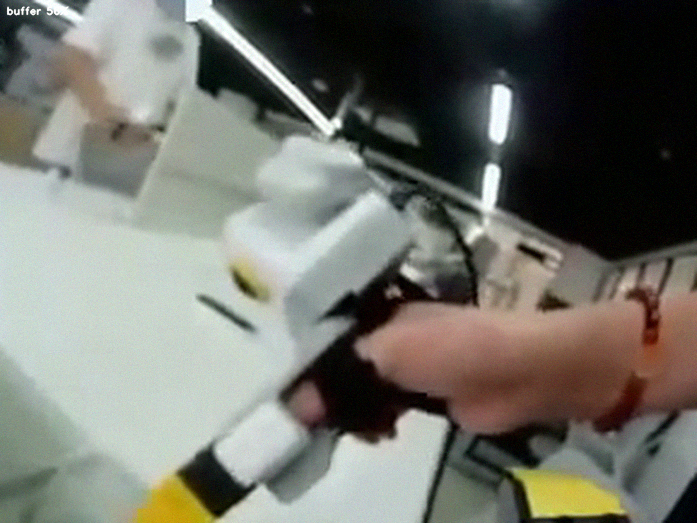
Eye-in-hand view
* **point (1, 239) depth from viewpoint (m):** 0.58
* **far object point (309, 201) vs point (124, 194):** point (124, 194)
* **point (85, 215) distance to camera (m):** 1.00
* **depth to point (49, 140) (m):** 1.37
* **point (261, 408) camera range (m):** 0.18
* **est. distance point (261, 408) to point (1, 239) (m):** 0.60
